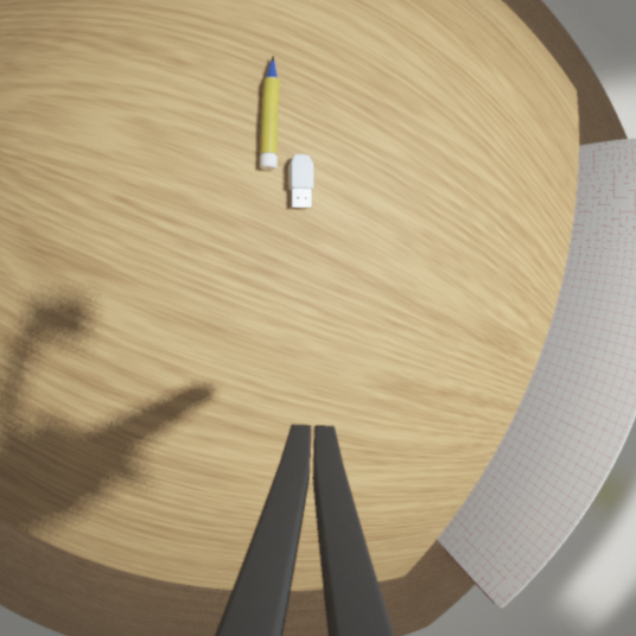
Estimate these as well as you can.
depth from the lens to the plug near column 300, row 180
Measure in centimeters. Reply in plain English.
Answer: That's 16.9 centimetres.
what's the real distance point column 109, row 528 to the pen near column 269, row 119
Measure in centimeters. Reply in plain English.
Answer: Around 36.0 centimetres, point to point.
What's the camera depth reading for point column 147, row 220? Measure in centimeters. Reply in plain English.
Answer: 15.4 centimetres.
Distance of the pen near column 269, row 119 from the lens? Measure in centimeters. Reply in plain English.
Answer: Around 15.4 centimetres.
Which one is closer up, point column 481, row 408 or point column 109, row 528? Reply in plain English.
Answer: Point column 109, row 528 is in front.
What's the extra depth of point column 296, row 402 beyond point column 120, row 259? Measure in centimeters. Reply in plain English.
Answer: 5.5 centimetres more distance.
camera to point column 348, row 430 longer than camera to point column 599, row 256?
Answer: no
